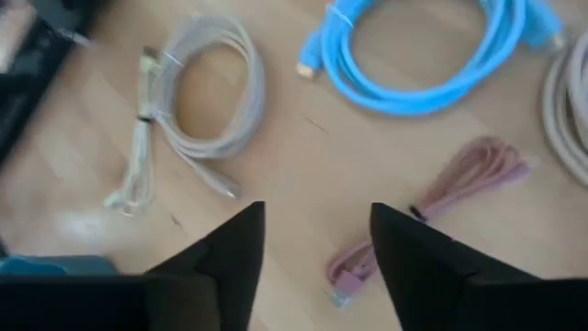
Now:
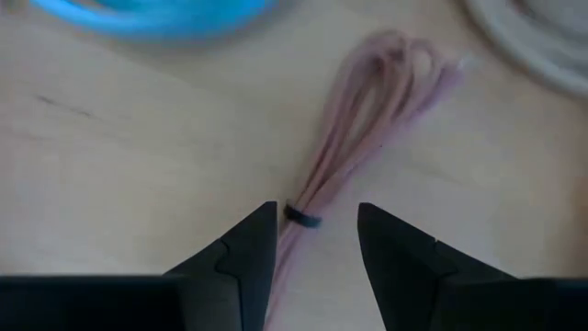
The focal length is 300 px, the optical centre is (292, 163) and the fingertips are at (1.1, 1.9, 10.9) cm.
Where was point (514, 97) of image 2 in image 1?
[566, 192]
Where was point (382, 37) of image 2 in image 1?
[491, 139]
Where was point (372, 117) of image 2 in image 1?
[473, 177]
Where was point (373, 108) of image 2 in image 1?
[476, 173]
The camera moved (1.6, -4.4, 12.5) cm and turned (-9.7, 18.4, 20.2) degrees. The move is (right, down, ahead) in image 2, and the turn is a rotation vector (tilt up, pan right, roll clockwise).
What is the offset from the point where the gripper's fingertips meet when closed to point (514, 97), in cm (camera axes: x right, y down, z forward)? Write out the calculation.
Same point in image 1: (566, 192)
Lens distortion: small
Without the rotation = (566, 192) rotated by (9.7, -18.4, -20.2) degrees = (417, 76)
Disparity in x = 417 − 514 = -97 px
Pixels from centre = 417 − 292 = 125 px
Depth = (focal length × move right − pixels from centre × move ahead) / disparity = (300 × 1.6 − 125 × 12.5) / (-97) = (480 − 1562.5) / (-97) = -1082.5 / (-97) = 11.2 cm
Right of the camera = (x − centre x) × depth / focal length = (514 − 292) × 11.2 / 300 = 8.3 cm
Down from the camera = (y − centre y) × depth / focal length = (97 − 163) × 11.2 / 300 = -2.5 cm
From the fingertips = (right, down, depth) − fingertips = (8.3, -2.5, 11.2) − (1.1, 1.9, 10.9) = (7.2, -4.4, 0.3) cm
Is that point where the fingertips would close? no
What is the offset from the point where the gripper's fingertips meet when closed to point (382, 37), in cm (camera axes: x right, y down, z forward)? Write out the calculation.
Same point in image 1: (491, 139)
Lens distortion: small
Without the rotation = (491, 139) rotated by (9.7, -18.4, -20.2) degrees = (354, 48)
Disparity in x = 354 − 382 = -28 px
Pixels from centre = 354 − 292 = 62 px
Depth = (focal length × move right − pixels from centre × move ahead) / disparity = (300 × 1.6 − 62 × 12.5) / (-28) = (480 − 775) / (-28) = -295 / (-28) = 10.5 cm
Right of the camera = (x − centre x) × depth / focal length = (382 − 292) × 10.5 / 300 = 3.1 cm
Down from the camera = (y − centre y) × depth / focal length = (37 − 163) × 10.5 / 300 = -4.4 cm
From the fingertips = (right, down, depth) − fingertips = (3.1, -4.4, 10.5) − (1.1, 1.9, 10.9) = (2.0, -6.3, -0.4) cm
Is that point where the fingertips would close? no
